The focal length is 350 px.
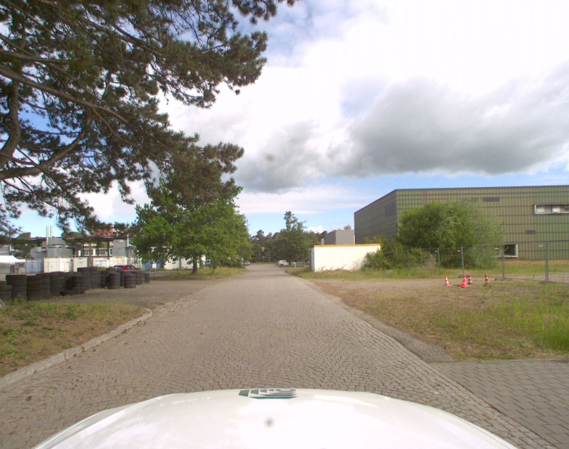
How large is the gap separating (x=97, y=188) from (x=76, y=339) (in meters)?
11.6

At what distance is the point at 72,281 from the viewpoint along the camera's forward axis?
55.2 ft

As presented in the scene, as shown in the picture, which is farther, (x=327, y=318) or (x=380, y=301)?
(x=380, y=301)

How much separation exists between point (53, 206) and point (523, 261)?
44.9m

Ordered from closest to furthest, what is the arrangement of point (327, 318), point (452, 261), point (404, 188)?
point (327, 318), point (452, 261), point (404, 188)

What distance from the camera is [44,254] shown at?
65.7 meters

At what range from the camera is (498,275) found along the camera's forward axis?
2333 centimetres

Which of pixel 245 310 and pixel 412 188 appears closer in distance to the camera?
pixel 245 310

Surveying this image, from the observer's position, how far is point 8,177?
33.2 ft

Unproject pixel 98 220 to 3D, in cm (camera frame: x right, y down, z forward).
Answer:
(-762, -13, 1388)

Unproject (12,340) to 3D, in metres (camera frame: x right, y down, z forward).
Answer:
(-4.80, 2.00, 5.70)

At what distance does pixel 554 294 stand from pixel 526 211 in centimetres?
4227

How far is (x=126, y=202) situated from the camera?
1124 centimetres

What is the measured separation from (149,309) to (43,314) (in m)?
3.15

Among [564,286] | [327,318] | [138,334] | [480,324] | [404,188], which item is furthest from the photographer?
[404,188]

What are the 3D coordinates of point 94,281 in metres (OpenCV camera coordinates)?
(-11.18, 3.31, 19.64)

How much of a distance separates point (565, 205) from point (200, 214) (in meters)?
47.8

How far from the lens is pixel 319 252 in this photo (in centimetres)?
3238

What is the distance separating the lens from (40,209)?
48.9 ft

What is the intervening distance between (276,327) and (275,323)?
402mm

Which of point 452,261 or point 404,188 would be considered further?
point 404,188

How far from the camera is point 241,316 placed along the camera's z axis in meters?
9.31

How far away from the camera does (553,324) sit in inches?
293
